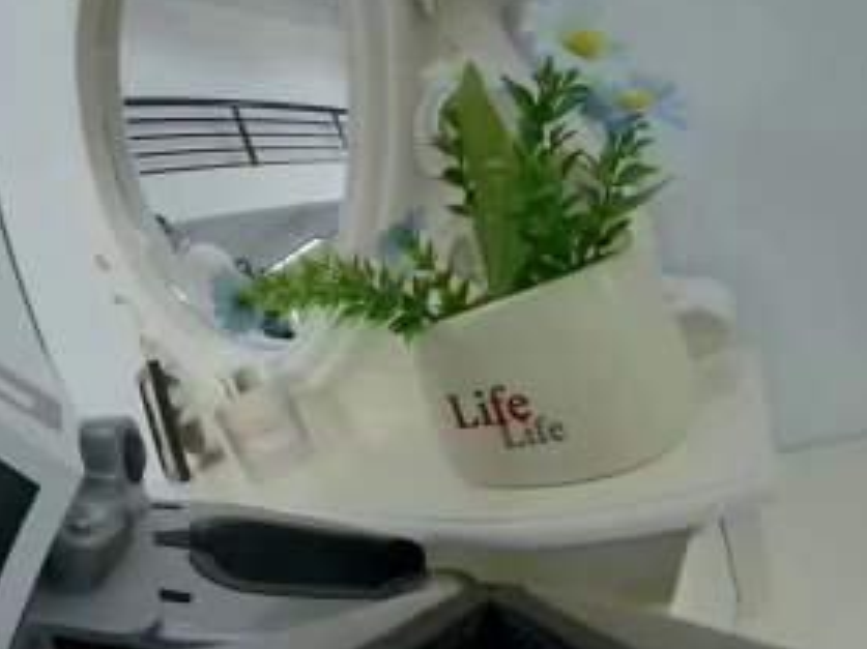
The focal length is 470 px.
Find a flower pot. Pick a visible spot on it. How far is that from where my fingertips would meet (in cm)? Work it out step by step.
Where the fingertips would meet: pixel (467, 584), depth ≈ 10.7 cm
Flower pot: pixel (567, 380), depth ≈ 16.8 cm
Forward = object depth − fingertip depth = 16.8 − 10.7 = 6.1 cm
Right of the fingertips ≈ 3.3 cm
Down from the fingertips ≈ -4.7 cm
Straight-line distance = √(forward² + right² + down²) = √(6.1² + 3.3² + (-4.7)²) = 8.4 cm
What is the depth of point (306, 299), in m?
0.20
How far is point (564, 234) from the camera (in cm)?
17.0
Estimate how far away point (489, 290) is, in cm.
19.6
